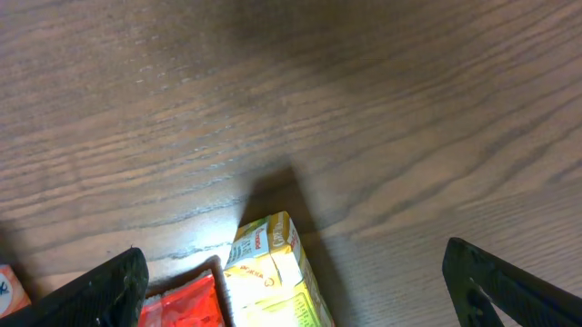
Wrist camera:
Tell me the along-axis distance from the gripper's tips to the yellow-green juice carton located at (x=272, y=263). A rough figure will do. 4 centimeters
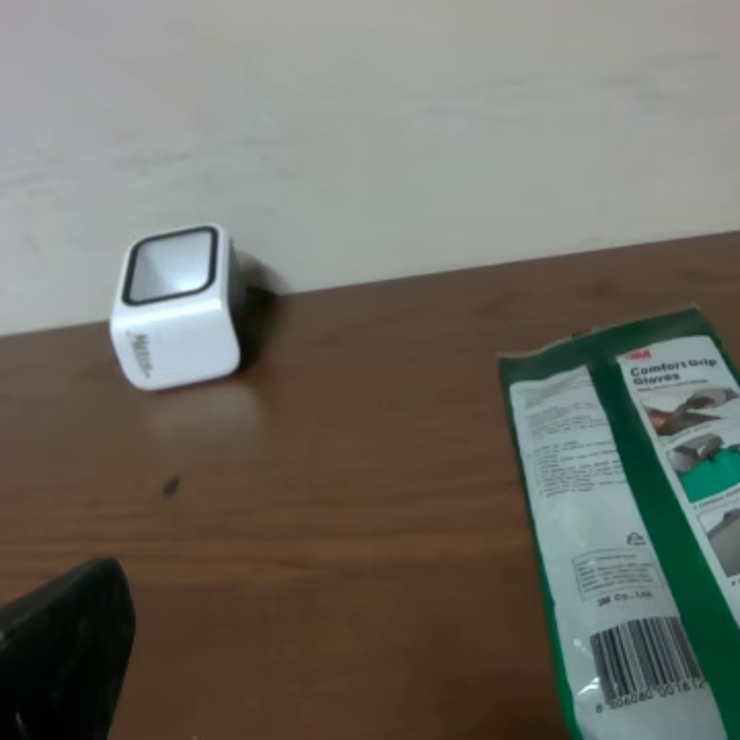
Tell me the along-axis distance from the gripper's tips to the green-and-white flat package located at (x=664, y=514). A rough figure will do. 18 centimeters
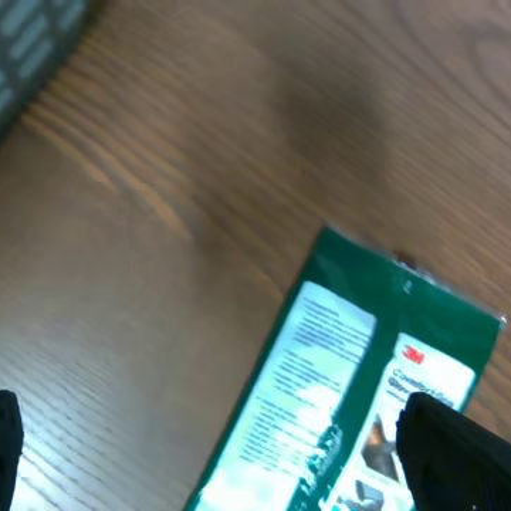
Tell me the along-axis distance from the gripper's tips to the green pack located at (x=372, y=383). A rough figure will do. 15 centimeters
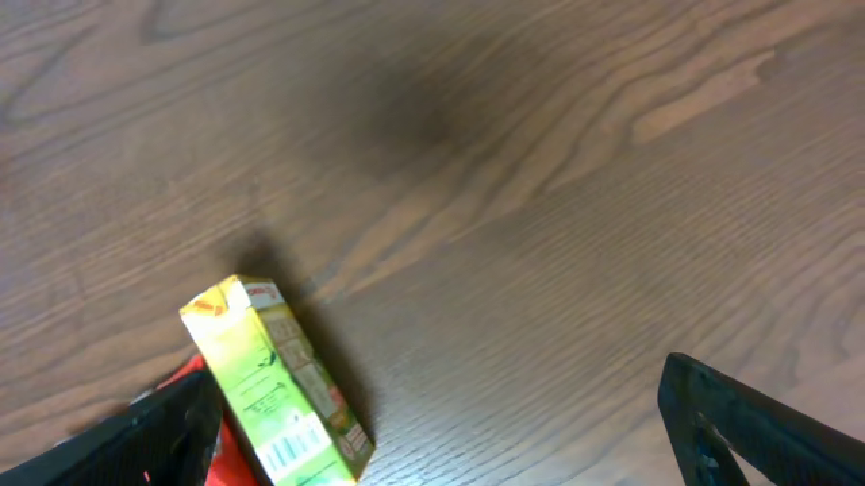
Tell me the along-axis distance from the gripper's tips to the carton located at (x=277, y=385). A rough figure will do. 11 centimeters
